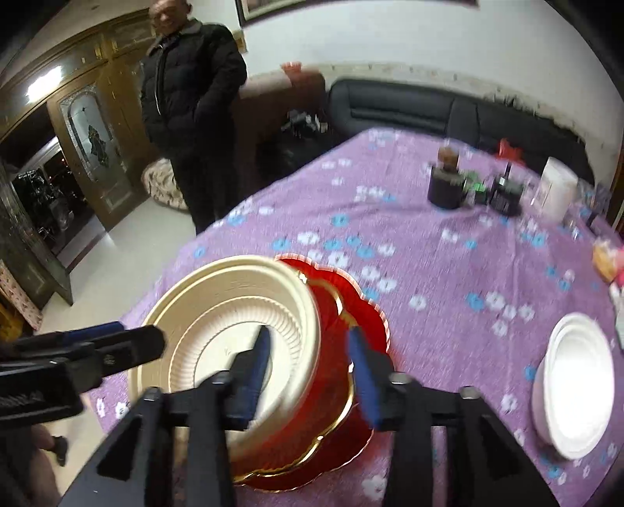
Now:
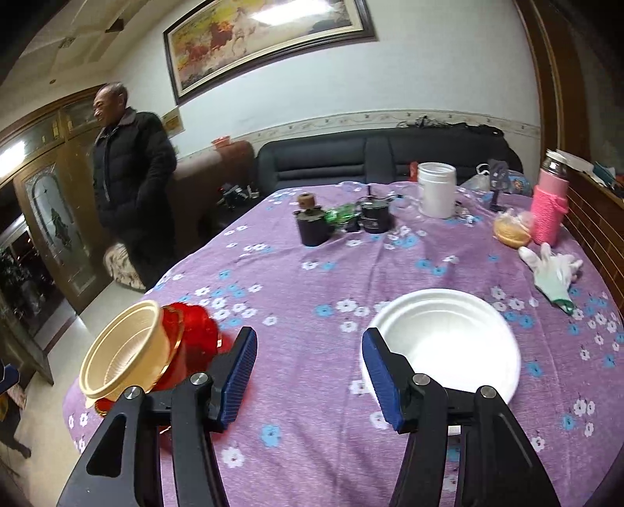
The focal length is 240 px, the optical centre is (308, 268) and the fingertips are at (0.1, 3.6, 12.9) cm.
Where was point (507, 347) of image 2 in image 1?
out of view
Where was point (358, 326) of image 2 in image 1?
[508, 329]
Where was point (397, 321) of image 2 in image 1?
[560, 343]
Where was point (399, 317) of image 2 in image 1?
[561, 339]
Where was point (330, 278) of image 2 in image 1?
[474, 260]
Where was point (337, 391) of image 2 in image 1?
[493, 406]
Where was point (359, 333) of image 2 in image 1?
[509, 339]
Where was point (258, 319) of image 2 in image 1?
[401, 297]
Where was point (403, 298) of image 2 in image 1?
[565, 319]
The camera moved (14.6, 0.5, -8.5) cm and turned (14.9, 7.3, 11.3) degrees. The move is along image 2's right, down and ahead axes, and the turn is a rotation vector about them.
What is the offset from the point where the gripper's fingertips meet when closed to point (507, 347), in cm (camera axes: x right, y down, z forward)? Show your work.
Match in image 1: out of view, so can't triangulate
Estimated depth ≈ 14.9 cm
Right of the camera ≈ 17.7 cm
Down from the camera ≈ 7.0 cm
From the fingertips = (right, down, depth) - fingertips = (17.7, 7.0, 14.9) - (0.1, 3.6, 12.9) = (17.6, 3.4, 2.0) cm
If I closed now, would that point be between the fingertips? no
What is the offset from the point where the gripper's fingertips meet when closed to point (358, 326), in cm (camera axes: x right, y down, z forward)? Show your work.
Match in image 1: (508, 329)
Lens distortion: too large to triangulate
Estimated depth ≈ 28.0 cm
Right of the camera ≈ 6.1 cm
Down from the camera ≈ 6.9 cm
From the fingertips = (right, down, depth) - fingertips = (6.1, 6.9, 28.0) - (0.1, 3.6, 12.9) = (6.0, 3.3, 15.1) cm
If I closed now, would that point be between the fingertips? no
